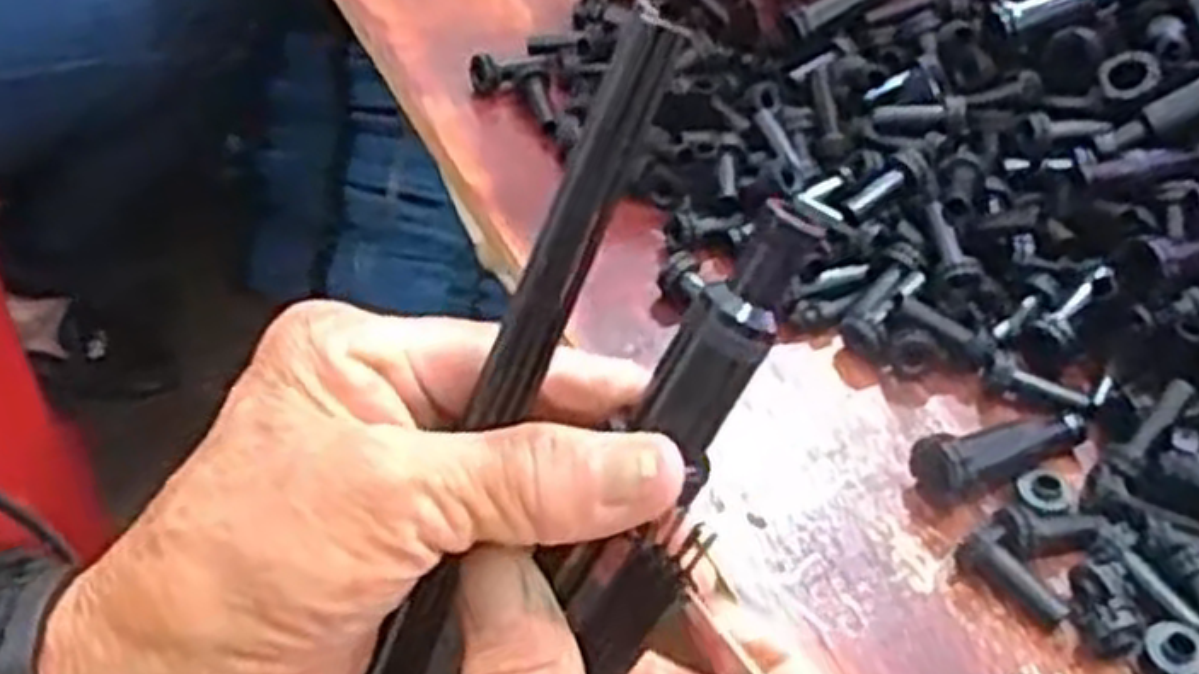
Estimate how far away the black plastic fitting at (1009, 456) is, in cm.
44.4
